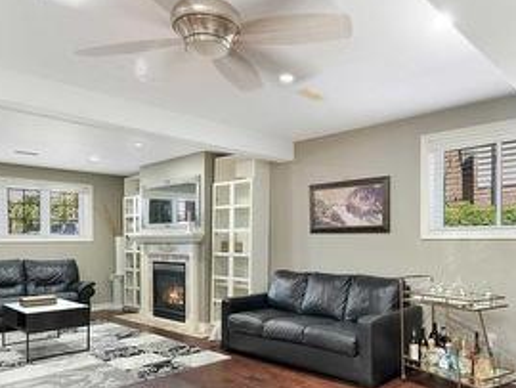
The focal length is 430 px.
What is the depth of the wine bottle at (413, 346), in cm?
378.3
